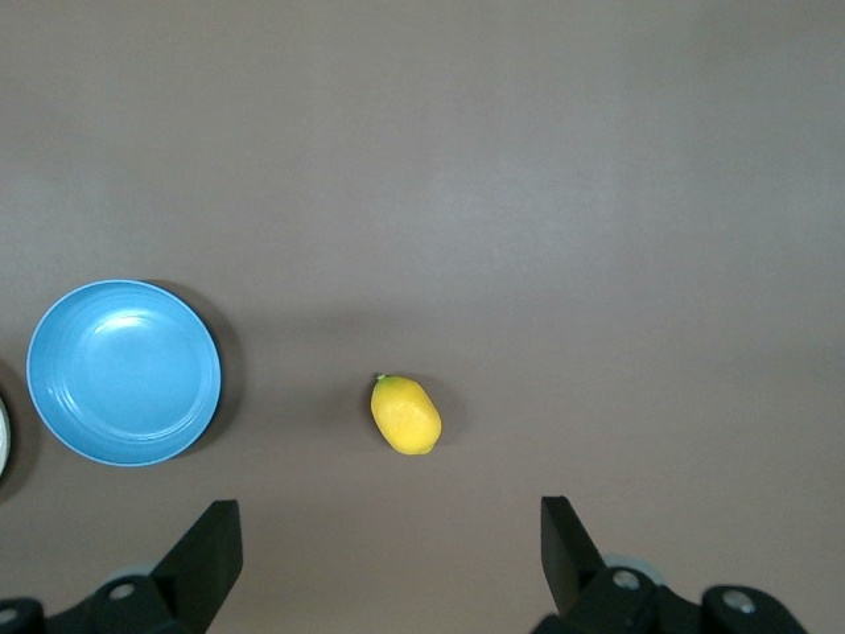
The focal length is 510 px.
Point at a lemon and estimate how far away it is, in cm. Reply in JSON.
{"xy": [408, 414], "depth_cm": 50.3}
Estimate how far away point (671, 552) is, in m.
0.588
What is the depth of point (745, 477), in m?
0.579
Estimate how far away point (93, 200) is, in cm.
53.1
